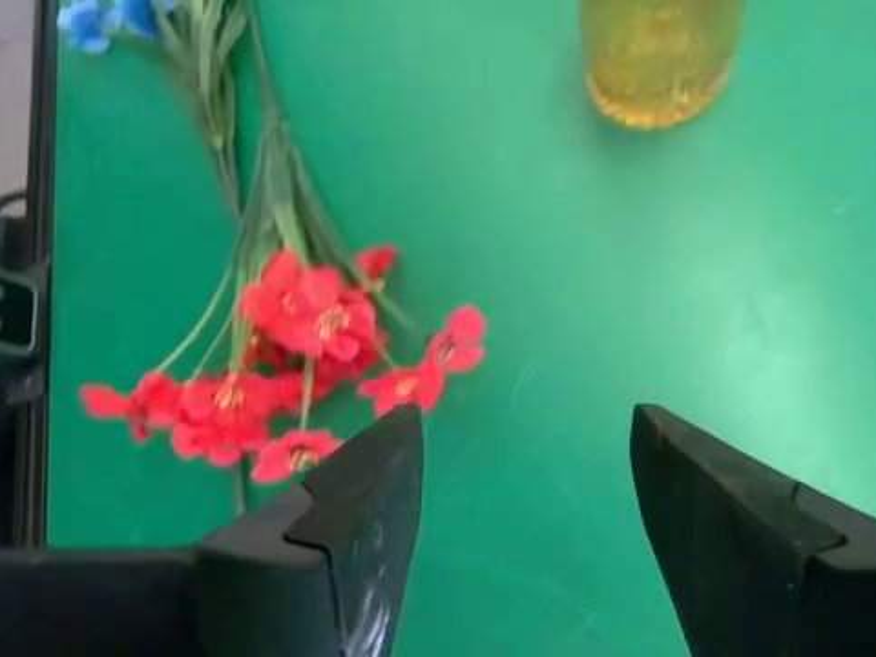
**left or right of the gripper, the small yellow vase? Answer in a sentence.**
The side of the gripper that the small yellow vase is on is the right.

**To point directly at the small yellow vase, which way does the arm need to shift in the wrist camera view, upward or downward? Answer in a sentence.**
The gripper, to aim squarely at the small yellow vase, must move in the image up.

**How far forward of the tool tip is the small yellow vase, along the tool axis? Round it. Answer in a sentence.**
The along-axis distance from the fingertips to the small yellow vase works out to 14 cm.

